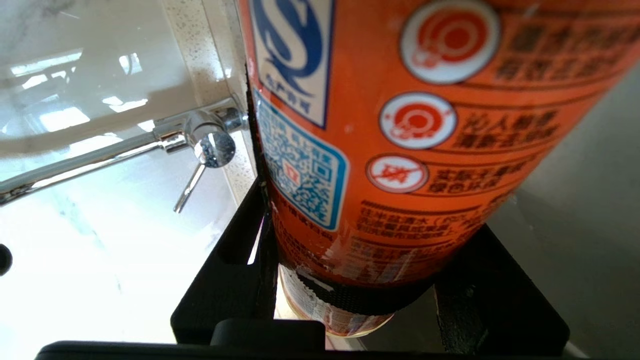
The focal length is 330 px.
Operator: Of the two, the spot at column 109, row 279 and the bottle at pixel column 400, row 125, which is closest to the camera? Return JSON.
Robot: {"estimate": "bottle at pixel column 400, row 125"}
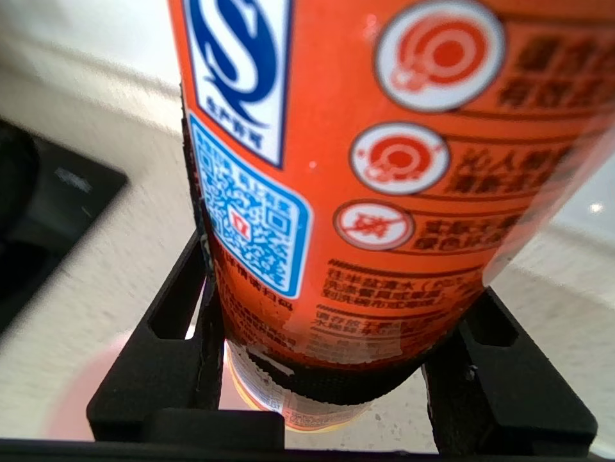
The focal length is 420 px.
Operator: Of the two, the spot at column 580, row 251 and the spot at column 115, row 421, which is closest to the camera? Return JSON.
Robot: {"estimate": "spot at column 115, row 421"}
